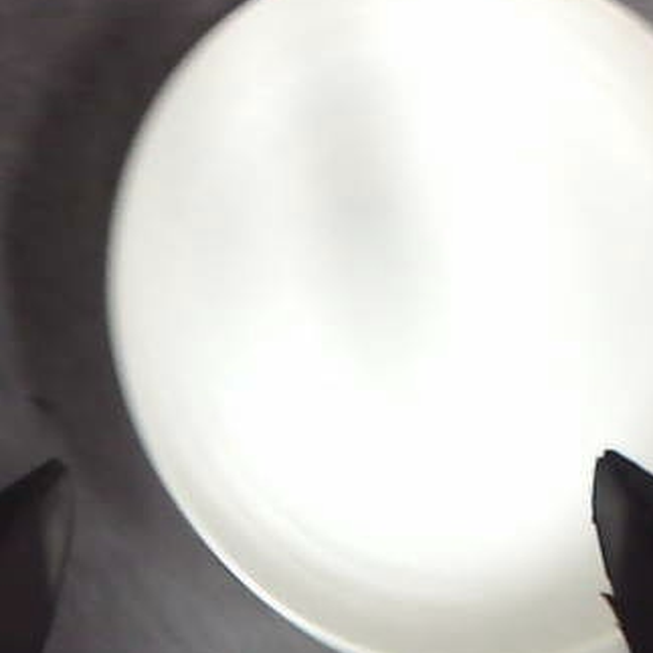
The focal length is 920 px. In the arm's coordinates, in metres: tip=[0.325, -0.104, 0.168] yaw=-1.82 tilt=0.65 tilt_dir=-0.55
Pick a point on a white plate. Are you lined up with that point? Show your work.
White plate: pixel (453, 302)
Where the gripper would land if lowered straight down: (235, 496)
Error right in the image: about 0.067 m
Error up in the image: about 0.057 m
Image right, in the arm's axes = (cos(yaw), sin(yaw)) = (cos(-1.82), sin(-1.82)) = (-0.247, -0.969)
Image up, in the arm's axes = (-sin(yaw), cos(yaw)) = (0.969, -0.247)
Move = error right * image right + error up * image up = 0.067 * (-0.247, -0.969) + 0.057 * (0.969, -0.247) = (0.039, -0.079) m
New position = tip + move = (0.325, -0.104) + (0.039, -0.079) = (0.364, -0.183) m
Distance to move = sqrt(0.039^2 + (-0.079)^2) = 0.088 m
Lined up (within 0.02 m)? 0.088 >= 0.02, so no
